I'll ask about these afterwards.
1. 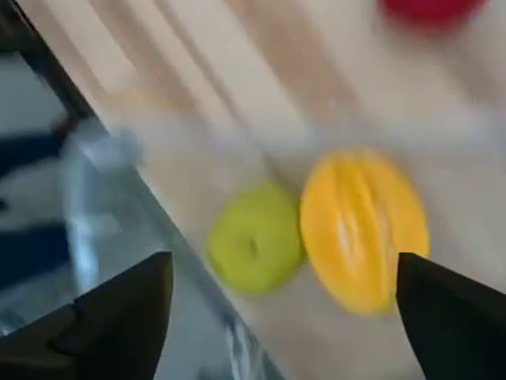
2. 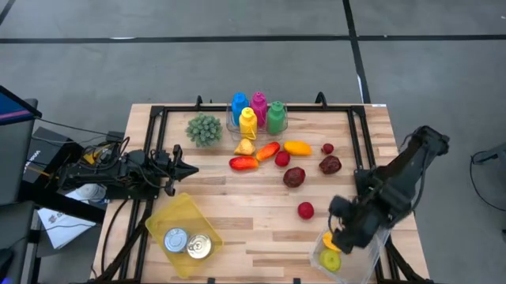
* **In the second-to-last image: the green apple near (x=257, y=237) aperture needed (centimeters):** 7.2
